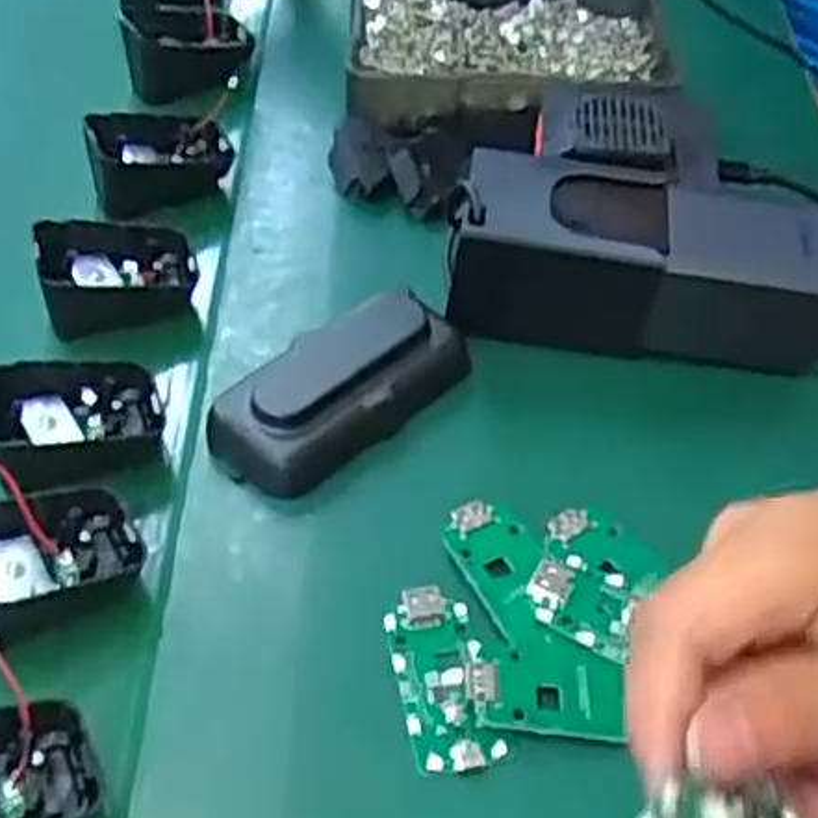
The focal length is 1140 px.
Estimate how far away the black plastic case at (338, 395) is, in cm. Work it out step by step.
Endpoints: (220, 469), (442, 317)
True size ~ 10.5 cm
Size in pixels = sqrt((442 - 220)**2 + (469 - 317)**2) = 269 px
Depth = focal length * true size / size in pixels = 1140 * 10.5 / 269 = 44.5 cm
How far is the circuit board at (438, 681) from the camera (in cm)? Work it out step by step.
Endpoints: (416, 588), (468, 775)
True size ~ 6.4 cm
Size in pixels = sqrt((468 - 416)**2 + (775 - 588)**2) = 194 px
Depth = focal length * true size / size in pixels = 1140 * 6.4 / 194 = 37.6 cm
